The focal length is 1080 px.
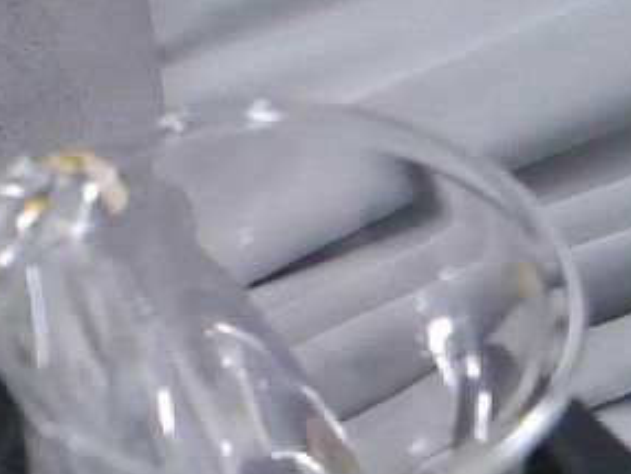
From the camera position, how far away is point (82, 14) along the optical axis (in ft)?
2.207

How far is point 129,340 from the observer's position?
0.303ft

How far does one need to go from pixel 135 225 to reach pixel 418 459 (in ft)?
0.120

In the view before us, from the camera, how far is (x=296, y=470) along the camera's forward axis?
10.0 cm

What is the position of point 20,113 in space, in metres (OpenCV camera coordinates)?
(-0.152, -0.064, 0.550)

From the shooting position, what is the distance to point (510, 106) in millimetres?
662

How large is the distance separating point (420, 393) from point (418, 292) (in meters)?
0.023

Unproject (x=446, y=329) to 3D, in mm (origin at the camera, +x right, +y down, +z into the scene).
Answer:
(16, 11, 132)

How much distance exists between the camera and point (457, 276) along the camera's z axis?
0.145 meters

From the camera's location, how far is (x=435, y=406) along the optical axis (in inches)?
4.59

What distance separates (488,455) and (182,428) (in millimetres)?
31

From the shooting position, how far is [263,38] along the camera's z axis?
30.75 inches

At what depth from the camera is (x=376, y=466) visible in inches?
4.34

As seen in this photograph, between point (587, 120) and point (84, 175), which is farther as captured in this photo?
point (587, 120)

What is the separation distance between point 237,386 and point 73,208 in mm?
22

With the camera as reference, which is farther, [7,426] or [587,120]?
[587,120]

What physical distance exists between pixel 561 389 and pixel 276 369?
2.6 cm

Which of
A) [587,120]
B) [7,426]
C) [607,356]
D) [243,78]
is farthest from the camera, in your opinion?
[243,78]

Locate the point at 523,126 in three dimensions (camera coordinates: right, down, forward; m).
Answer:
(0.127, -0.068, 0.660)

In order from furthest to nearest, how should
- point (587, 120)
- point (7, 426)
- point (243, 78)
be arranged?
point (243, 78) > point (587, 120) > point (7, 426)

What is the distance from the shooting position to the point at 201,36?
791mm

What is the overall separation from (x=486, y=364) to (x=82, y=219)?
46 millimetres
